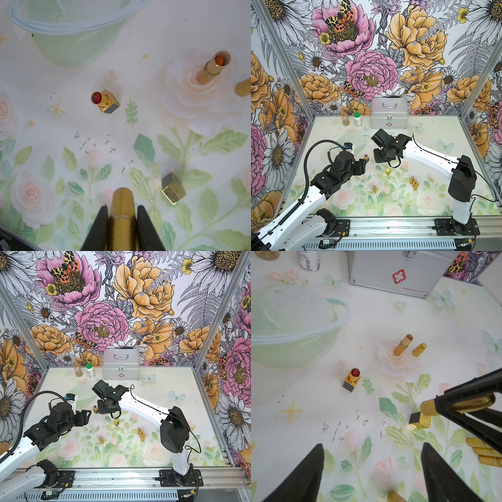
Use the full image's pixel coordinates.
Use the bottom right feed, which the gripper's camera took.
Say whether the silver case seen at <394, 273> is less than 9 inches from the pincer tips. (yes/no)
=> no
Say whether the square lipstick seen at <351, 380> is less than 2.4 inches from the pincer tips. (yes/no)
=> no
